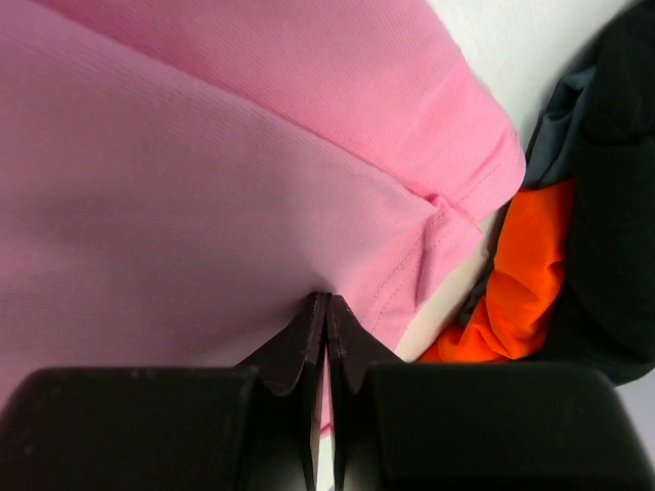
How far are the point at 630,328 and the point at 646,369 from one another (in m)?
0.033

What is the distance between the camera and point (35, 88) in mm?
64

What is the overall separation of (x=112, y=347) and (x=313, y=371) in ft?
0.193

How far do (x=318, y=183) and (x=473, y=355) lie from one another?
0.714 feet

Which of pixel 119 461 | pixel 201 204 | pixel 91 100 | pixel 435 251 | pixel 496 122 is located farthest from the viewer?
pixel 435 251

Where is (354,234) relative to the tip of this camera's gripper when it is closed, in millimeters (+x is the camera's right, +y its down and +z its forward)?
(9, -24, -28)

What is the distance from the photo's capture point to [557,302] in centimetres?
23.1

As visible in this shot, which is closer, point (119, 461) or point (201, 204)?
point (119, 461)

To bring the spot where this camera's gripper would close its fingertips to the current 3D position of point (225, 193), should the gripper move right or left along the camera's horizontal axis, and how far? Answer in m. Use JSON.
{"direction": "left", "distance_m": 0.023}

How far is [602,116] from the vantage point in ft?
0.507

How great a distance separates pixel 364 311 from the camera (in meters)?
0.153

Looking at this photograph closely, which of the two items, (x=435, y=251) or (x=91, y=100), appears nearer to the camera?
(x=91, y=100)

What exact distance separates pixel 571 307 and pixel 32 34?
25.2 centimetres

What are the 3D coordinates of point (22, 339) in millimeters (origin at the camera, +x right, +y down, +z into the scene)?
(-66, 21, 87)

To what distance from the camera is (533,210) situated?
0.663ft

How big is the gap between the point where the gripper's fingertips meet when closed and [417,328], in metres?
0.131

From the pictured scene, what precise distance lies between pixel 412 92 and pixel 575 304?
0.591 ft

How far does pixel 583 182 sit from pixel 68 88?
183 millimetres

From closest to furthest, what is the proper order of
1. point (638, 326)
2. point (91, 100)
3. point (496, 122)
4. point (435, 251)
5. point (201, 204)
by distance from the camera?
point (91, 100)
point (201, 204)
point (496, 122)
point (435, 251)
point (638, 326)

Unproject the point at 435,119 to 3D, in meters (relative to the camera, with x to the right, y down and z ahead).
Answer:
(0.031, -0.034, 0.110)

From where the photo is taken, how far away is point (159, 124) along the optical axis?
7.7 centimetres

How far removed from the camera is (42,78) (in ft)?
0.210

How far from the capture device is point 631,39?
0.521 feet

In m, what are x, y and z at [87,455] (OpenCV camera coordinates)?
(-0.017, 0.016, 0.029)

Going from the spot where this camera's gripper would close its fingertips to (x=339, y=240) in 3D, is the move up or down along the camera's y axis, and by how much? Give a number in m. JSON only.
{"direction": "up", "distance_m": 0.022}

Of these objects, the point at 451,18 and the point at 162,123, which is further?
the point at 451,18

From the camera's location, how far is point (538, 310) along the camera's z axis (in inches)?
9.09
